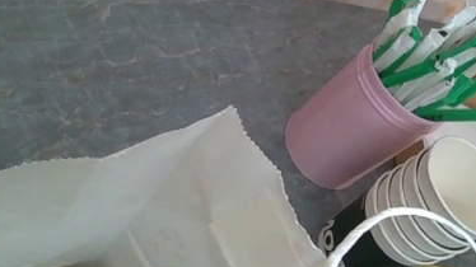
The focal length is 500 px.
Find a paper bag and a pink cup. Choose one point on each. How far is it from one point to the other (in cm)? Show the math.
Paper bag: at (191, 204), depth ≈ 23.7 cm
Pink cup: at (351, 127), depth ≈ 48.0 cm
Gap in the image plane ≈ 11.1 cm
Depth gap = 48.0 − 23.7 = 24.3 cm
Total distance = √(gap in the image plane² + depth gap²) = √(11.1² + 24.3²) = 26.7 cm
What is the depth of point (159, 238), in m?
0.28
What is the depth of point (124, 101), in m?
0.48
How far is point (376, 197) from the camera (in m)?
0.43
